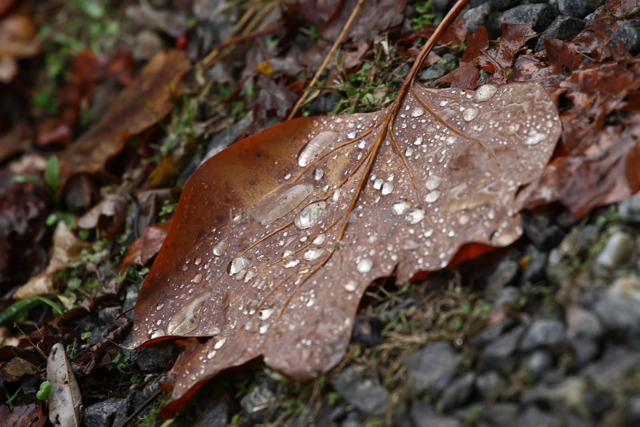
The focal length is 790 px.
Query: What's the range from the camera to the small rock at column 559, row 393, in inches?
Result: About 7.4 in from the camera.
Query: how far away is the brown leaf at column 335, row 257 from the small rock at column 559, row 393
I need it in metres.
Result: Just about 0.074 m.
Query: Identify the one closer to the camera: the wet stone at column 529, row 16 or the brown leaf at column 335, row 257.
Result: The brown leaf sits closer.
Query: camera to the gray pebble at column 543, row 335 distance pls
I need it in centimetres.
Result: It's 19.9 cm away.
